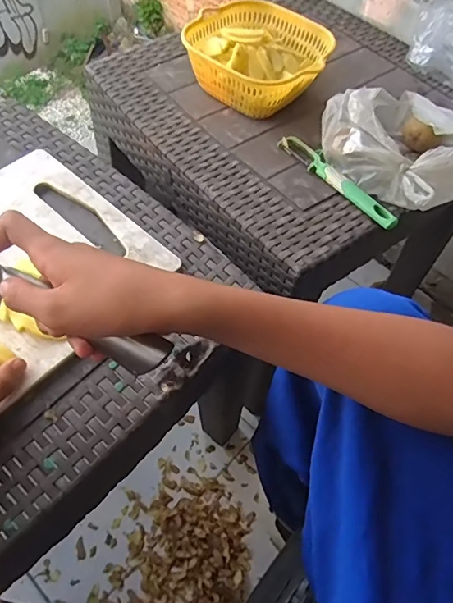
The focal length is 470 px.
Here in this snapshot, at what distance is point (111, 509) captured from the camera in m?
0.762

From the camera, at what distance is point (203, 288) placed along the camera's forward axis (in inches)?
11.70

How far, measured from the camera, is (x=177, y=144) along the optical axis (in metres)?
0.574

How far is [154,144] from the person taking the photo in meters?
0.579

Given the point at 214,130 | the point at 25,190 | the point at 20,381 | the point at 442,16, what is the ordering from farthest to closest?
the point at 442,16, the point at 214,130, the point at 25,190, the point at 20,381

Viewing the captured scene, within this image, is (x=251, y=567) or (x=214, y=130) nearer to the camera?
(x=214, y=130)

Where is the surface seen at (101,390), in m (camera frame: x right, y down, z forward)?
(-0.107, 0.075, 0.399)

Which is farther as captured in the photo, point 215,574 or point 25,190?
point 215,574

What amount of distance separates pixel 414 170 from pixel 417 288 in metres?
0.546

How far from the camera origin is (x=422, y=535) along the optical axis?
0.336 metres

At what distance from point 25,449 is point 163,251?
217 mm

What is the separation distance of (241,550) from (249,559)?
0.056 ft

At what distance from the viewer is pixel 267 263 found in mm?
519

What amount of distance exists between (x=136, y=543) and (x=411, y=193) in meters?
0.646

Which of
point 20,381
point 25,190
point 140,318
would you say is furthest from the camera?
point 25,190

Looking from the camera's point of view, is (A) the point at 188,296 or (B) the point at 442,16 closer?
(A) the point at 188,296

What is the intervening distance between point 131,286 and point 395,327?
0.559 ft

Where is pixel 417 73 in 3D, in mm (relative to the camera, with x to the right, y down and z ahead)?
(282, -338, 696)

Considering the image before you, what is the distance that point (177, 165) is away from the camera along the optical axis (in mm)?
560

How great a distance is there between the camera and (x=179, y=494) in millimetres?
779

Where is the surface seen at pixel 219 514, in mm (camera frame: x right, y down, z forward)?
(-11, 346, 764)

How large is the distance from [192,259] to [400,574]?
1.049ft

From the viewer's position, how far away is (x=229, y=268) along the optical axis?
479 mm
